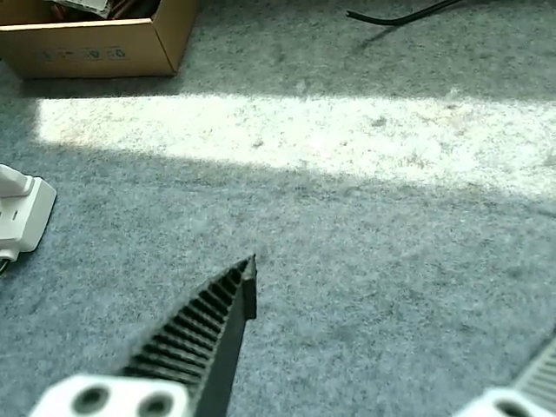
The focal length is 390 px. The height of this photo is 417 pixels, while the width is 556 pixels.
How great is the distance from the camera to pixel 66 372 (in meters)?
0.218

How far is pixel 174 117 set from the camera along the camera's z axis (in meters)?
0.307

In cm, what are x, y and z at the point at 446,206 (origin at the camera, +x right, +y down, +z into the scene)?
(10.1, -0.1, 23.7)

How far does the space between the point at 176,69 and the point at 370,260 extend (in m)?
0.229

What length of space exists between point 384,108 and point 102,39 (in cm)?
22.2

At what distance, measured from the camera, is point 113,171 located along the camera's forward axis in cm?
28.8

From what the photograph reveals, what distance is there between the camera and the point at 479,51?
0.982ft

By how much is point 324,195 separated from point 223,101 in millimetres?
120

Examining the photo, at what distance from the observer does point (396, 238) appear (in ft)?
0.756

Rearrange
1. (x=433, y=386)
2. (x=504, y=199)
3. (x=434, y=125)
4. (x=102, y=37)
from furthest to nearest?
(x=102, y=37)
(x=434, y=125)
(x=504, y=199)
(x=433, y=386)

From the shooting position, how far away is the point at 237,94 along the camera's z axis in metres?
0.311

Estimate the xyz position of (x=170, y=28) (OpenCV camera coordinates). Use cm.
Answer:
(-8.7, -14.6, 31.9)

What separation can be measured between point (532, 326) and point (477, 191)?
3.20 inches

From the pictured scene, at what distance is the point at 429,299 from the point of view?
0.211 meters

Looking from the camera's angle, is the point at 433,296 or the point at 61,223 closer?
the point at 433,296

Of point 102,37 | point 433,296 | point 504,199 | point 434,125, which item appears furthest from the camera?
point 102,37

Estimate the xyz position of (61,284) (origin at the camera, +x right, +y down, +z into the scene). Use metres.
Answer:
(-0.136, 0.047, 0.246)

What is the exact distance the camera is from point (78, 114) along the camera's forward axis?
0.325 m

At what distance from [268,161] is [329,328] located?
121 mm

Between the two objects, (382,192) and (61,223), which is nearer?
(382,192)

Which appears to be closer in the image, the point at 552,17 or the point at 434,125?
the point at 434,125

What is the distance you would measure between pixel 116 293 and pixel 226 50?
220 mm

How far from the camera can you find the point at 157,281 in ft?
0.782
